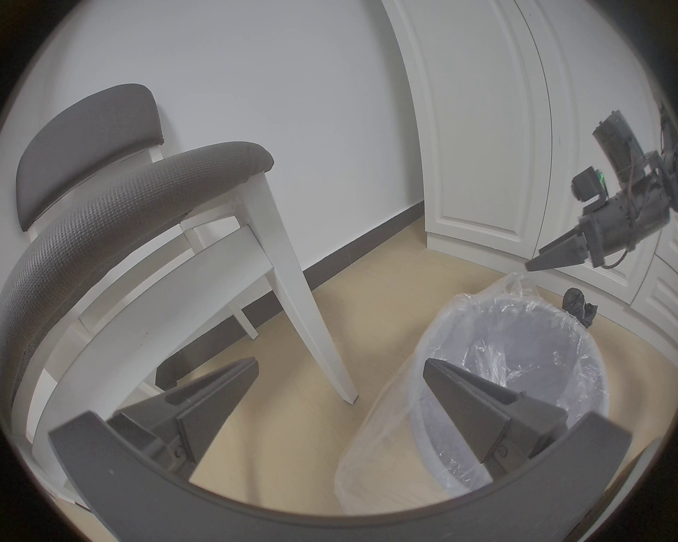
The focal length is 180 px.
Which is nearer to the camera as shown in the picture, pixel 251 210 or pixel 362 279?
pixel 251 210

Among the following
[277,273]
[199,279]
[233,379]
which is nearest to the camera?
[233,379]

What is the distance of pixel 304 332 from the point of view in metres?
0.192

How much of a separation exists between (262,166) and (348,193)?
0.597 meters

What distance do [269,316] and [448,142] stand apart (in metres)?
0.809

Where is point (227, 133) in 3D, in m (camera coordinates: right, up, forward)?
(-0.284, 0.355, 0.353)

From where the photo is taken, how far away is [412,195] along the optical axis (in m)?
0.899

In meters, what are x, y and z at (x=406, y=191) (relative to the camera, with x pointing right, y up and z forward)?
(0.345, 0.414, 0.859)

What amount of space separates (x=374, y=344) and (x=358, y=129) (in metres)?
0.735

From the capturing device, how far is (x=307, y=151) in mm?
504

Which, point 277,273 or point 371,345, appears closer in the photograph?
point 277,273

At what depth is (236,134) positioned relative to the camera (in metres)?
0.366

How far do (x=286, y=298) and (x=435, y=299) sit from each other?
48.9 cm

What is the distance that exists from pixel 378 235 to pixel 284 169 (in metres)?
0.501

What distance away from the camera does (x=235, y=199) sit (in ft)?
0.375

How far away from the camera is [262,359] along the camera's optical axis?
472mm

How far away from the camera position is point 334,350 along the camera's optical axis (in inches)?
9.11

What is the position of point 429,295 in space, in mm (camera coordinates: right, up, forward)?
(283, -71, 530)

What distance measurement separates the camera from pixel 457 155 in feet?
1.412

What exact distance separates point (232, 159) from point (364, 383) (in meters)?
0.435

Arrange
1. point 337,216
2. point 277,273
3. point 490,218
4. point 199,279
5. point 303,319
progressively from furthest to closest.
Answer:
point 337,216 → point 490,218 → point 303,319 → point 277,273 → point 199,279

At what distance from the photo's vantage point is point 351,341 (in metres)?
0.470

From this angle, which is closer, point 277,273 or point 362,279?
point 277,273
